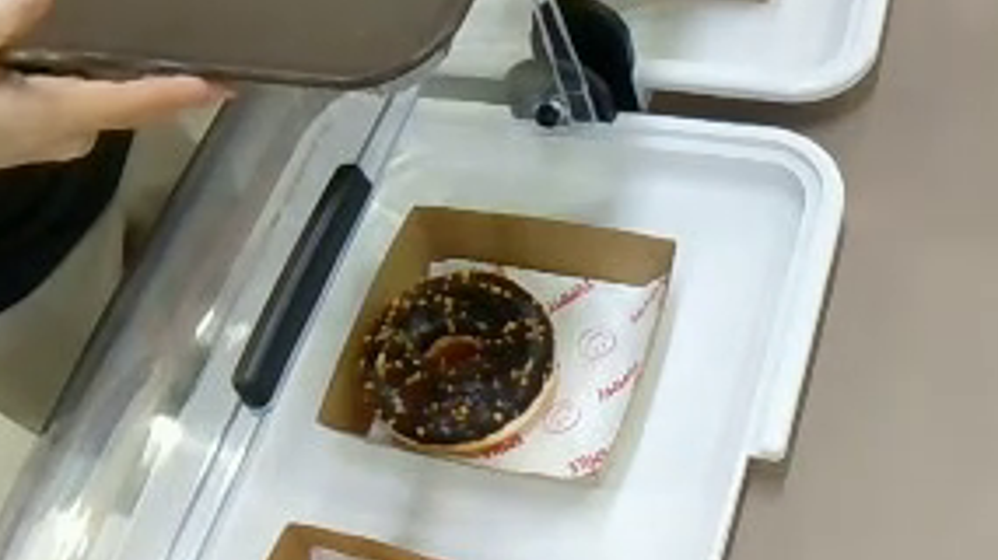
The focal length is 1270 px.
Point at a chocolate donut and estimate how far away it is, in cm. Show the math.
Location: (460, 358)
Endpoints: (365, 362), (551, 362)
Size in the image = 551 - 365 = 186 px
Actual size: about 8.9 cm
Depth = focal length * actual size / size in the image = 1270 * 8.9 / 186 = 60.8 cm
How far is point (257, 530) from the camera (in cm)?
57.2
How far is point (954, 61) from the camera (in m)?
0.671
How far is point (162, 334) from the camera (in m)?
0.427
